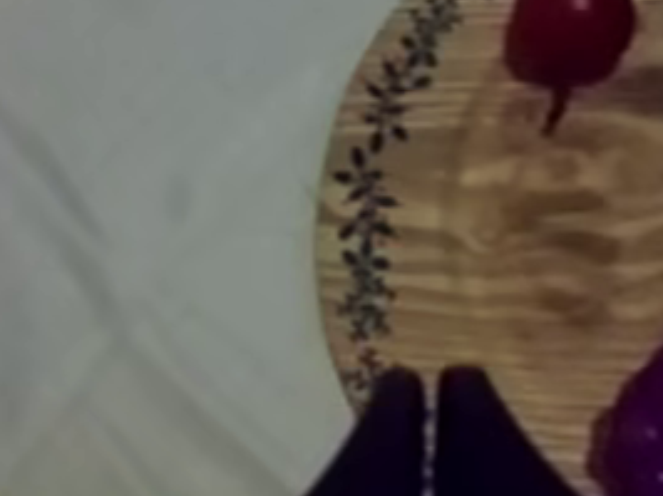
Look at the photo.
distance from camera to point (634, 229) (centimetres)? 37.8
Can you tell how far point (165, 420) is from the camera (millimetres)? 415
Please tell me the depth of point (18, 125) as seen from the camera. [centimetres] 47.6
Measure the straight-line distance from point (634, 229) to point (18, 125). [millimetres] 307
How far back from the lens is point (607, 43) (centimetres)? 37.0
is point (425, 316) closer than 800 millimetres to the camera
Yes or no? Yes.
